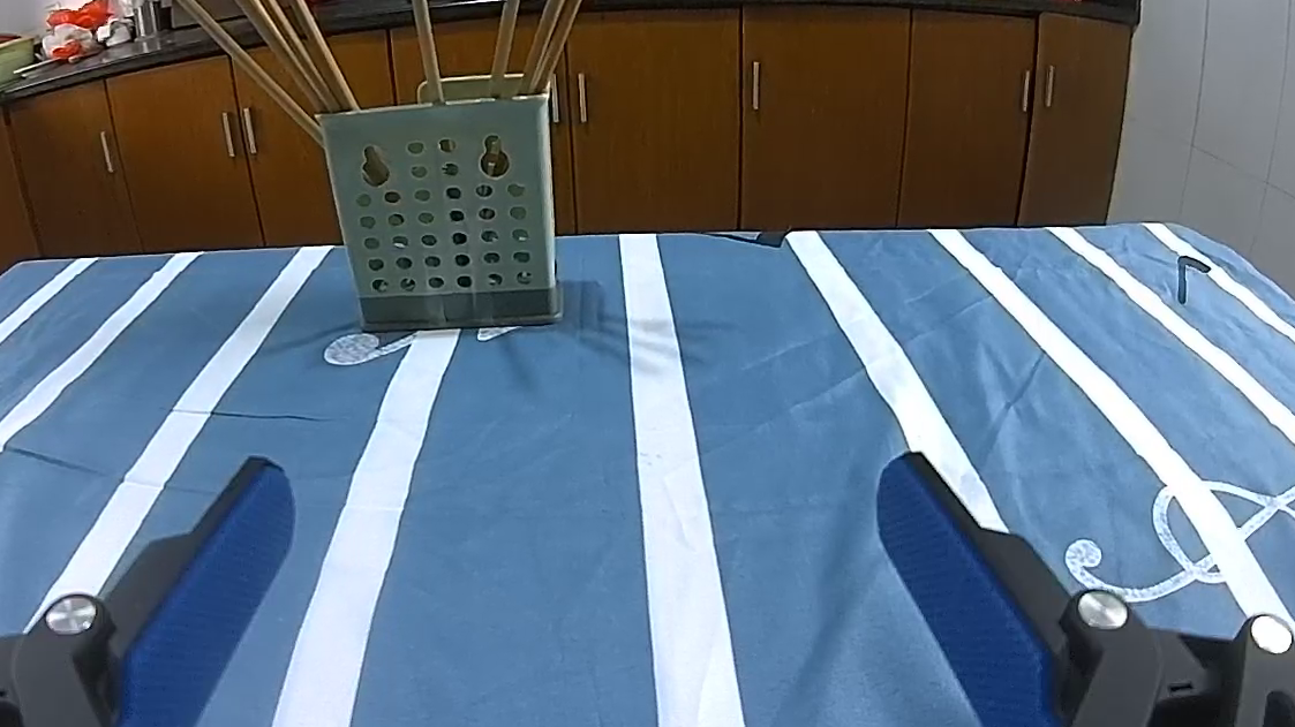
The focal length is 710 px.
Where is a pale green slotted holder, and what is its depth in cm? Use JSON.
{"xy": [439, 190], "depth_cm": 39.9}
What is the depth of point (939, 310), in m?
0.427
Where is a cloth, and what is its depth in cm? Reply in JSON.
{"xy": [587, 705], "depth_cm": 20.2}
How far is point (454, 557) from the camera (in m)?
0.267
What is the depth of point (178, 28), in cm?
182.5
